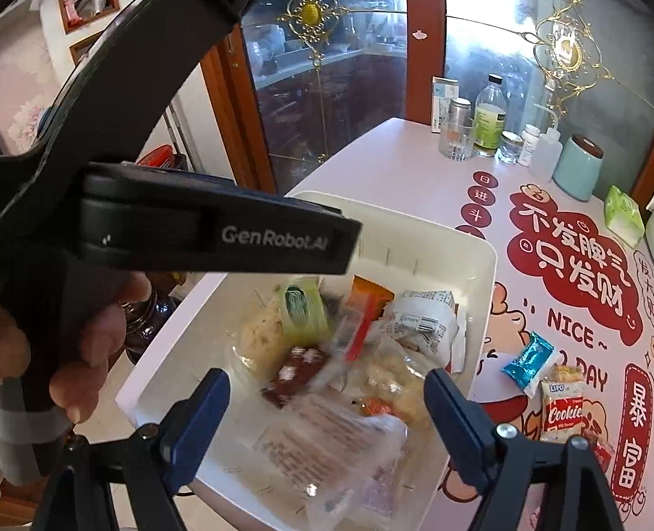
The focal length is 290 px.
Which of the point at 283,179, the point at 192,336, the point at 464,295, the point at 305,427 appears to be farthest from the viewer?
the point at 283,179

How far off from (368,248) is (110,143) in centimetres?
32.4

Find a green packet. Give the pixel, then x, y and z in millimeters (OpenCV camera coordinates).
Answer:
(302, 309), at (-23, 41, 270)

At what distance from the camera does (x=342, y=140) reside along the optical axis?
911 millimetres

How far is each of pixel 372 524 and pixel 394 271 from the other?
0.282 metres

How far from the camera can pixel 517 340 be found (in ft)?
0.907

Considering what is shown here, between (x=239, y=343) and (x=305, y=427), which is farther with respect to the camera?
(x=239, y=343)

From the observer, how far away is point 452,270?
1.008 feet

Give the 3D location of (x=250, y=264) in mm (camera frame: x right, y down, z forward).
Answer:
(-19, 0, 68)

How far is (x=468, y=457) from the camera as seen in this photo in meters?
0.062

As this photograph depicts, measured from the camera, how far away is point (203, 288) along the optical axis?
0.363m

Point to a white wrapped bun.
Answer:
(424, 320)

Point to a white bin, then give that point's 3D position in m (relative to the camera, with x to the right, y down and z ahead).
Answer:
(485, 262), at (0.165, -0.007, 0.267)

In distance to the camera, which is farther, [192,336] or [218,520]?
[218,520]

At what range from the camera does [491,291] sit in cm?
22.6

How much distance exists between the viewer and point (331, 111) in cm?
84.6

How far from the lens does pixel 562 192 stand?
0.465m

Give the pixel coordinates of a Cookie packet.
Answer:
[562, 409]

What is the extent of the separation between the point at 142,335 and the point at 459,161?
1.119m

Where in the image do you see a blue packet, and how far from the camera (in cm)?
(527, 362), 23.8 cm

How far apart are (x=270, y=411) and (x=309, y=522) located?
0.422 ft

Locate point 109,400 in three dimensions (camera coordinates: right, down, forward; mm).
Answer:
(-1002, 583, 919)
